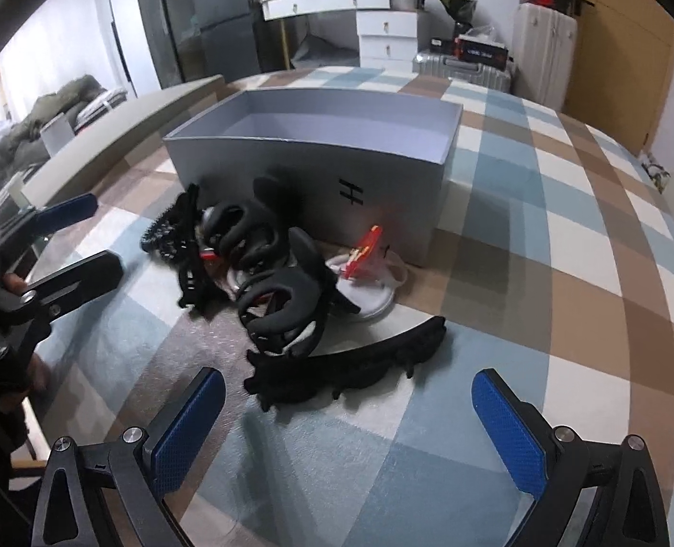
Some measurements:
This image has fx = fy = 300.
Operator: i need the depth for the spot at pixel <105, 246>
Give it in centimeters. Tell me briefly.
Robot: 20.3 centimetres, roughly.
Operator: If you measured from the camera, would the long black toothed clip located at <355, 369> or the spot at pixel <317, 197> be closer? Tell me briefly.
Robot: Closer: the long black toothed clip located at <355, 369>
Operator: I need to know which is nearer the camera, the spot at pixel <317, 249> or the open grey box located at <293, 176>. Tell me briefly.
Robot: The spot at pixel <317, 249>.
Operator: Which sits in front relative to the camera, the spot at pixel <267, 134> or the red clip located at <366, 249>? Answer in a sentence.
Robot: It's the red clip located at <366, 249>.
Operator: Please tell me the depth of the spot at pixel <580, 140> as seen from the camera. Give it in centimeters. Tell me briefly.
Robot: 28.2 centimetres or so.
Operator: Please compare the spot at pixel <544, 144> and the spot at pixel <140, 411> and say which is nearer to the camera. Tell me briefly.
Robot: The spot at pixel <140, 411>, by the look of it.
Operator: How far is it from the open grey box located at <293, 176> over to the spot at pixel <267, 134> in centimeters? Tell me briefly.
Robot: Estimated: 13.4 centimetres.
